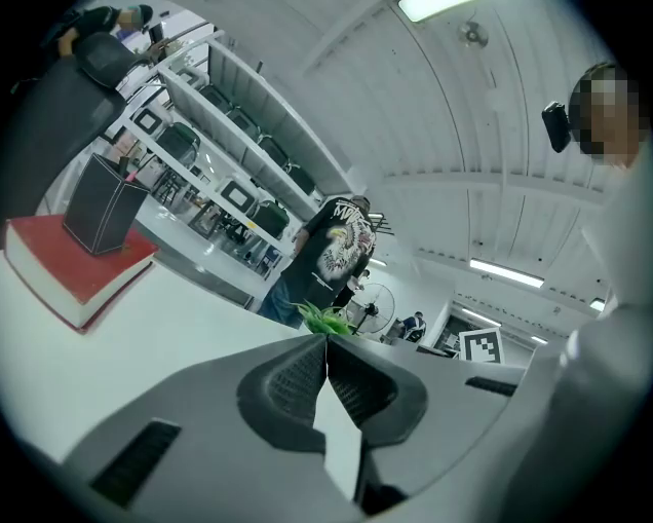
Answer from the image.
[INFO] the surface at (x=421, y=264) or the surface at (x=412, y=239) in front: The surface at (x=412, y=239).
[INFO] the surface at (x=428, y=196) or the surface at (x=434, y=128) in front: The surface at (x=434, y=128).
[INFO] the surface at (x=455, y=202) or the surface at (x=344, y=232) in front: The surface at (x=344, y=232).
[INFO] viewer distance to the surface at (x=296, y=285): 0.8 metres.
